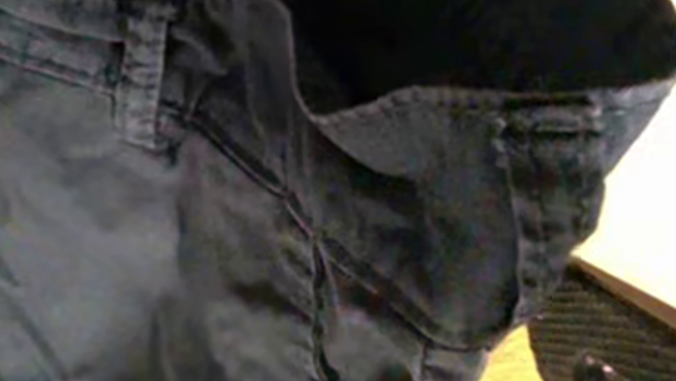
I want to point straight at the belt-looped waistband at <150, 48>. In my camera view, up or down?
=> up
How much does the wrist need to advance for the fingertips to be even with the belt-looped waistband at <150, 48>? Measure in metres. Digits only.
=> 0.081
Would lining up on the belt-looped waistband at <150, 48> mean heading right?
=> no
